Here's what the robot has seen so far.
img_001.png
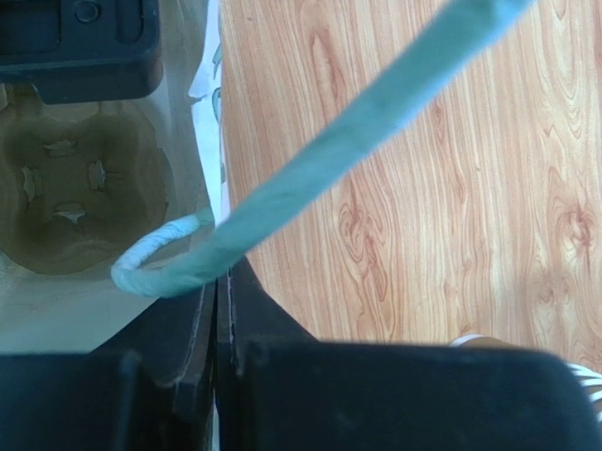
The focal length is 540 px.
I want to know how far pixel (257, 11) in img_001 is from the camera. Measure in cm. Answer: 36.7 cm
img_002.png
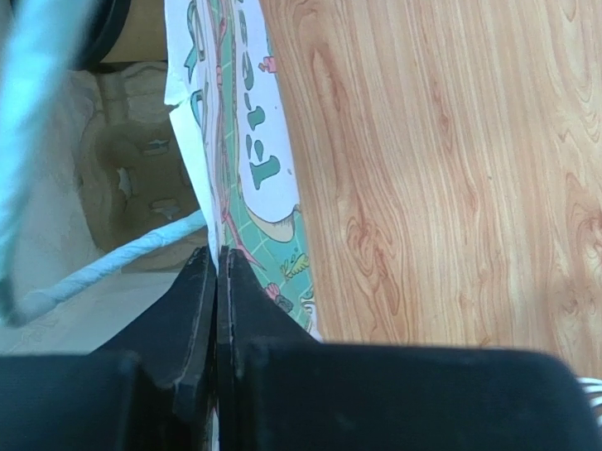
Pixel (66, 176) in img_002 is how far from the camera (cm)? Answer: 31.1 cm
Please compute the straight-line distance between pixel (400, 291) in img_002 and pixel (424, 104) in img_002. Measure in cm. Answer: 14.1 cm
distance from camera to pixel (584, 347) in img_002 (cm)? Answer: 47.1 cm
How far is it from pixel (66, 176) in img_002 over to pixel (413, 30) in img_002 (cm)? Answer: 26.6 cm
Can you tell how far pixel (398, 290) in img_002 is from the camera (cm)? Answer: 42.6 cm
